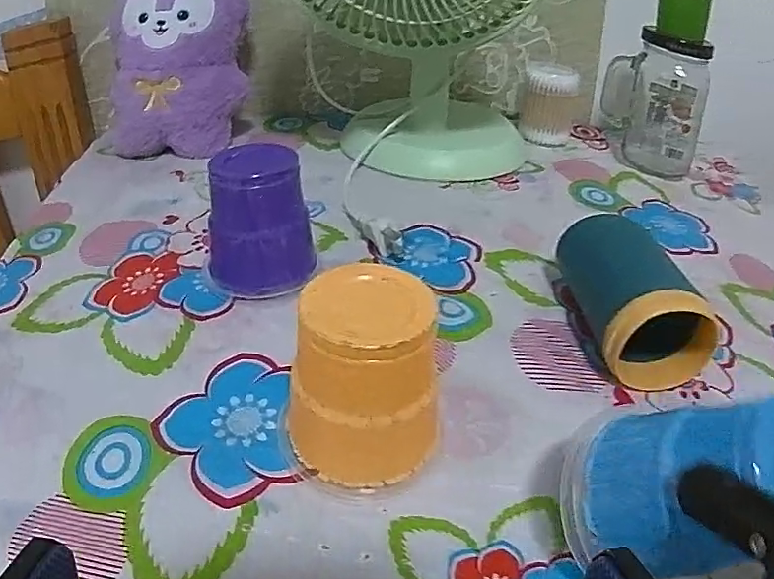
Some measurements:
length estimate for the orange cup at (366, 409) = 9 cm
the purple plush toy compared to the purple cup at (261, 239), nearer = The purple cup
the orange cup at (366, 409) observed depth = 23 cm
the purple cup at (261, 239) overall length = 9 cm
breadth of the orange cup at (366, 409) = 6 cm
